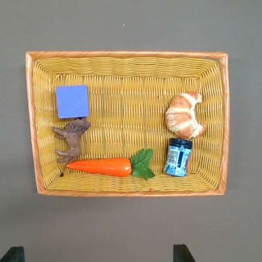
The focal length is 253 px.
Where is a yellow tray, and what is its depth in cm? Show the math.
Position in the image: (128, 57)
Edge pixels: (29, 124), (229, 124)
Size in the image = 229 - 29 = 200 px
Actual size: about 39.6 cm
Distance = focal length * actual size / size in the image = 253 * 39.6 / 200 = 50.1 cm
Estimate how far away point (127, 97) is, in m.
0.552
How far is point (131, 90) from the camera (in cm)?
55.0
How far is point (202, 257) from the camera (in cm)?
60.7
